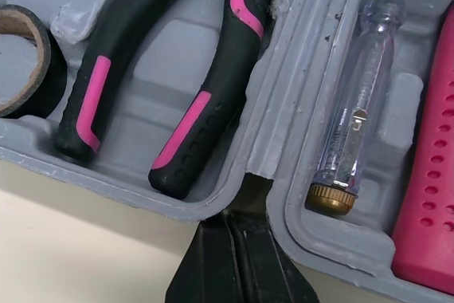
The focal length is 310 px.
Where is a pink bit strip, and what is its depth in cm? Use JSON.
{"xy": [102, 65], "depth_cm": 10.0}
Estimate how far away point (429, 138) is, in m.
0.093
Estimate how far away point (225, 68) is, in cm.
9.8
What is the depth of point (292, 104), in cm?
9.1
